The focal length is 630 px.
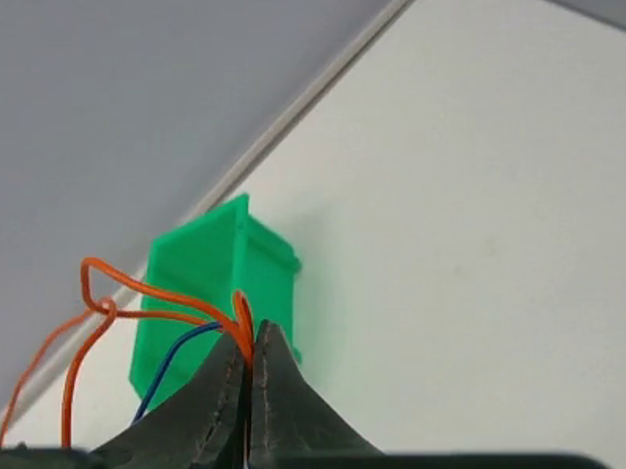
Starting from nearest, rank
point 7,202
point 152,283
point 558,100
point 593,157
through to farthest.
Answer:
point 593,157
point 558,100
point 152,283
point 7,202

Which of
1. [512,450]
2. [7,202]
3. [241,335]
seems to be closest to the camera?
[241,335]

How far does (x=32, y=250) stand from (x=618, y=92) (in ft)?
1.880

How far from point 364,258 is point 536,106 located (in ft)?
0.567

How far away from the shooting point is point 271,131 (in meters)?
0.684

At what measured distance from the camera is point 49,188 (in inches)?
25.01

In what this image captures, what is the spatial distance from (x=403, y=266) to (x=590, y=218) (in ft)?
0.441

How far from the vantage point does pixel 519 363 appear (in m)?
0.390

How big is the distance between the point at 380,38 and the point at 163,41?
0.706ft

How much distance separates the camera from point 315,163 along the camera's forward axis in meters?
0.608

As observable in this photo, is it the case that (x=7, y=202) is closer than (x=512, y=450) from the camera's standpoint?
No

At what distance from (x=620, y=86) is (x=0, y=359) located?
701 mm

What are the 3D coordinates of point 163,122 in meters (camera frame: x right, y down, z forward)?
(-0.156, -0.116, 0.647)

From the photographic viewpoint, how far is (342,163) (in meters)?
0.585

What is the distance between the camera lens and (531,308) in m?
0.403

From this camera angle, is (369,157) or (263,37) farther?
(263,37)

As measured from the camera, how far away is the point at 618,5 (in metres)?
0.494

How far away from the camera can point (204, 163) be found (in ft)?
2.276

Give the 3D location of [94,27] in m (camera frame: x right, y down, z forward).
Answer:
(-0.201, -0.189, 0.567)

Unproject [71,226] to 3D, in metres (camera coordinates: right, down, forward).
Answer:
(-0.264, -0.008, 0.669)

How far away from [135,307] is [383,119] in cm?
34.0

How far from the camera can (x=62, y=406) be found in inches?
26.45

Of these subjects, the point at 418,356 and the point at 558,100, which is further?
the point at 558,100
